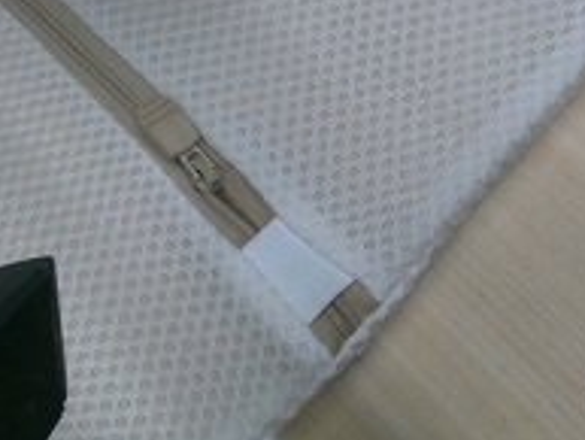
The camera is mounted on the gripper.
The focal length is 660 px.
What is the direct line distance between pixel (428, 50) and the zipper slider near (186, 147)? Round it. Best guess: 7 centimeters.
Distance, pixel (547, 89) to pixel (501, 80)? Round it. 1 centimeter
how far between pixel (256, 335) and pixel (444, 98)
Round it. About 8 centimeters.
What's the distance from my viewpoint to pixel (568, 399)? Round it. 15 centimeters, roughly.
